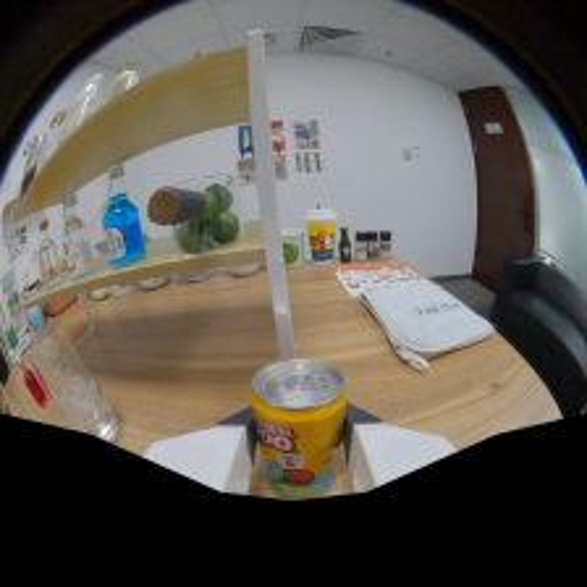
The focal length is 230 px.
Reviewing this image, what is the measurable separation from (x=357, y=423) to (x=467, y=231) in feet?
9.463

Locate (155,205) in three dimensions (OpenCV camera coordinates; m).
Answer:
(-0.067, -0.043, 0.090)

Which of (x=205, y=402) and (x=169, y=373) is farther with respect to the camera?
(x=169, y=373)

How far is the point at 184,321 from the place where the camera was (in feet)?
1.302

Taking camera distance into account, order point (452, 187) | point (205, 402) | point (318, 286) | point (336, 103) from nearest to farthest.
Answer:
point (205, 402)
point (318, 286)
point (336, 103)
point (452, 187)

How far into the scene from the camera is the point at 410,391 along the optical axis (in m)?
0.208

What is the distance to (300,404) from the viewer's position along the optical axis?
0.089m

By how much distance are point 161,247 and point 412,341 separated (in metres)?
0.323

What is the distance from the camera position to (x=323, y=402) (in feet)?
0.293

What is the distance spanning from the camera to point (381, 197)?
185.0cm

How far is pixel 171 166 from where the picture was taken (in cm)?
159.1

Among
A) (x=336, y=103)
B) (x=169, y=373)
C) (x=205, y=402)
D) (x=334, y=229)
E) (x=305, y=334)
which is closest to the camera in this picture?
(x=205, y=402)

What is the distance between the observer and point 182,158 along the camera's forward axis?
1.576 meters

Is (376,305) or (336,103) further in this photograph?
(336,103)

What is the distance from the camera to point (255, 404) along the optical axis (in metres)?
0.094

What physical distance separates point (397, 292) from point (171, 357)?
39.2 cm

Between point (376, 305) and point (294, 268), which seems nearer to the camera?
point (376, 305)

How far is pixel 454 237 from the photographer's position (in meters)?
2.032

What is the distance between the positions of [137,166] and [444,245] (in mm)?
3171

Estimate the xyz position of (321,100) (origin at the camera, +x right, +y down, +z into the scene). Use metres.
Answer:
(0.242, -1.720, 1.449)

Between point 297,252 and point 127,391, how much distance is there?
1.623 ft

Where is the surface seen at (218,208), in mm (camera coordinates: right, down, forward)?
(-53, -61, 147)

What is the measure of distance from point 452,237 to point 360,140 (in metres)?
1.435
